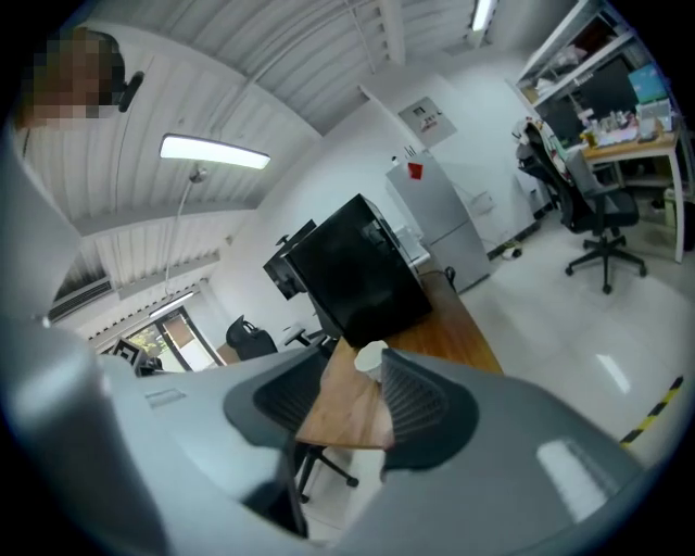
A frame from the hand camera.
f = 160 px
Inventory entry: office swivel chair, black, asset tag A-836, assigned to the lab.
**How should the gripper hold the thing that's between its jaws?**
Close the jaws gently around its sides and keep it upright so it isn't crushed or tipped.

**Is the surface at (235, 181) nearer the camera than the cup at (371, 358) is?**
no

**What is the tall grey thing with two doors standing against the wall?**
It looks like a refrigerator.

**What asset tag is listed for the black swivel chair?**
The black swivel chair's asset tag is A-836.

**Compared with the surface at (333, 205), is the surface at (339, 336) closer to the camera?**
yes

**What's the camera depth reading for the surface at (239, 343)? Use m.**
0.93 metres

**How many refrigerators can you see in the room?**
Just one

